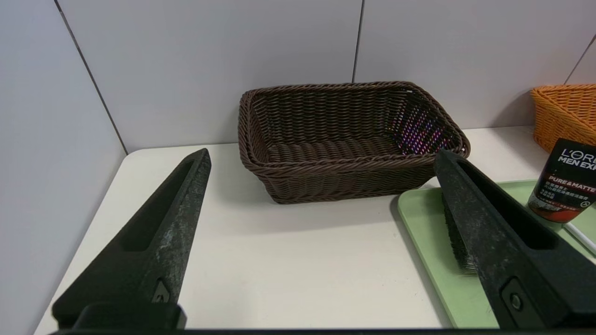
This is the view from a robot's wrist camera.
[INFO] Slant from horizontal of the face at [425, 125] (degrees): 77°
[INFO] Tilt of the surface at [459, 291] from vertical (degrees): 89°
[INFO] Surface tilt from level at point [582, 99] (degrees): 71°
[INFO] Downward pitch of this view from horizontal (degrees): 41°
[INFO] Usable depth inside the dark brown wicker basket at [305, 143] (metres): 0.094 meters
